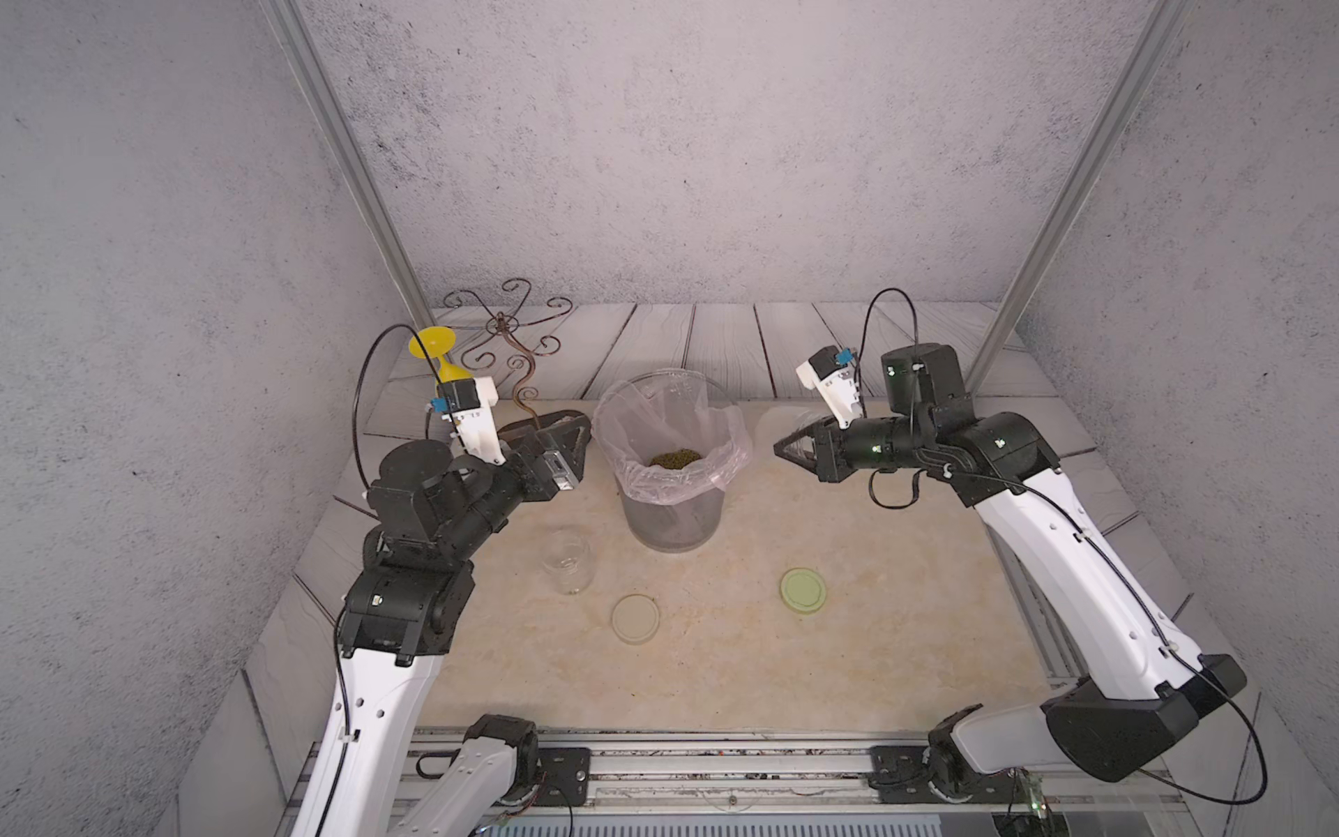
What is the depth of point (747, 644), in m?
0.87
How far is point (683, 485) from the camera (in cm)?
76.2
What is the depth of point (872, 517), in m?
1.03
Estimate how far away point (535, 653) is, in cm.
86.7
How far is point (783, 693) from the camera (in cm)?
82.3
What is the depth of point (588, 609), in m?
0.91
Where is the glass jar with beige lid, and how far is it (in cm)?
(570, 568), 86.7 cm
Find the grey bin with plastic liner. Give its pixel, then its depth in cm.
(641, 416), 93.2 cm
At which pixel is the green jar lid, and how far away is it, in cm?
(801, 589), 92.6 cm
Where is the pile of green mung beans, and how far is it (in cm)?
(683, 457), 102.8 cm
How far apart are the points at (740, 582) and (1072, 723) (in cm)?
55.2
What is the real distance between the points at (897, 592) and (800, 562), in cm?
17.1
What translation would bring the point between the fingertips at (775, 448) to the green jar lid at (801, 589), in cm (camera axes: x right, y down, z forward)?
8.9, 25.1, 25.7
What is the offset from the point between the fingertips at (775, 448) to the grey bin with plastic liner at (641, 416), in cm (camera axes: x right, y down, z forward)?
-19.2, -5.4, 26.4
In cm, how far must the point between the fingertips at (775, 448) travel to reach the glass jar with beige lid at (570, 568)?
41.5
